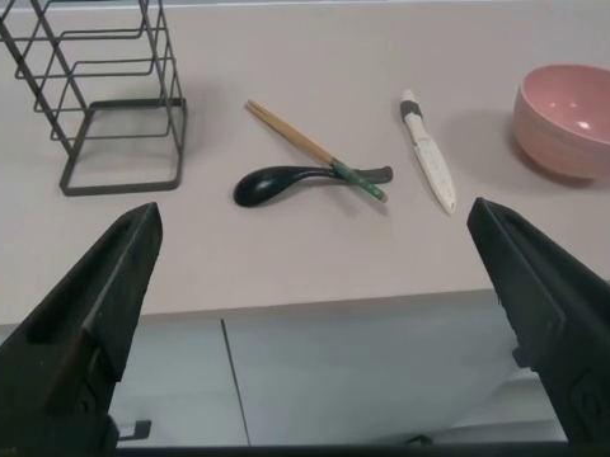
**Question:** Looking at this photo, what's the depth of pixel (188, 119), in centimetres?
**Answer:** 50 cm.

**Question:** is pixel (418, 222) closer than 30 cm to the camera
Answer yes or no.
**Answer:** No.

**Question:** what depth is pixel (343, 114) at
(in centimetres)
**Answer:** 52 cm.

